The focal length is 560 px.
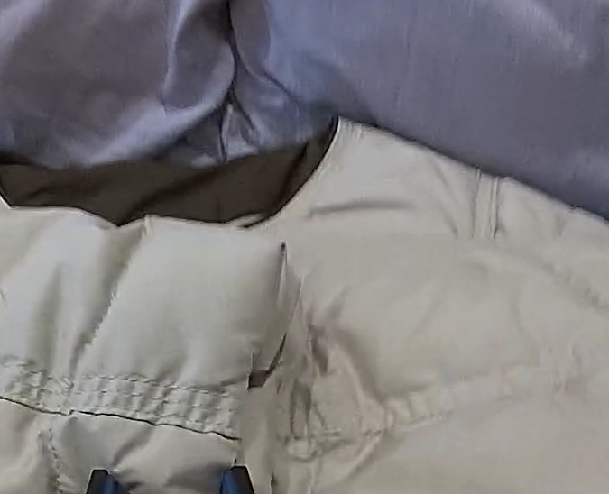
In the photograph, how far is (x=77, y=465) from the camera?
0.105m

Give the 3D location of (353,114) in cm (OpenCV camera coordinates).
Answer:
(2.9, -7.4, 30.2)

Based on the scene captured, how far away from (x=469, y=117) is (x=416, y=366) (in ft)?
0.572

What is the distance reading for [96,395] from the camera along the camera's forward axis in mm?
111

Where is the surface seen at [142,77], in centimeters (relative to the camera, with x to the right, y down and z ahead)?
(-8.9, -10.1, 30.3)

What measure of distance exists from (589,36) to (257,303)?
23.7cm

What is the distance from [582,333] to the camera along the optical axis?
0.145 meters

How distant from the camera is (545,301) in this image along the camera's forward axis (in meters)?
0.159

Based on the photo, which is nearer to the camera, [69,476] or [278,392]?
[69,476]

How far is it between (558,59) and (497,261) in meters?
0.140

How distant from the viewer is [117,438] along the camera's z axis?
10.6 centimetres

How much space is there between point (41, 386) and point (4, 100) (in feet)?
0.741

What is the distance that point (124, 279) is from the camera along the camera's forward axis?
0.412ft

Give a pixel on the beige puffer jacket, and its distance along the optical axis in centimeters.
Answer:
[486,447], 12.1 centimeters

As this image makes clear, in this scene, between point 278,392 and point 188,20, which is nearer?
point 278,392

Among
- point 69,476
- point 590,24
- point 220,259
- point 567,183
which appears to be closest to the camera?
point 69,476

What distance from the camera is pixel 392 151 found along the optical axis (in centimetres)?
27.7

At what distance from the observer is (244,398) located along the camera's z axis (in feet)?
0.393
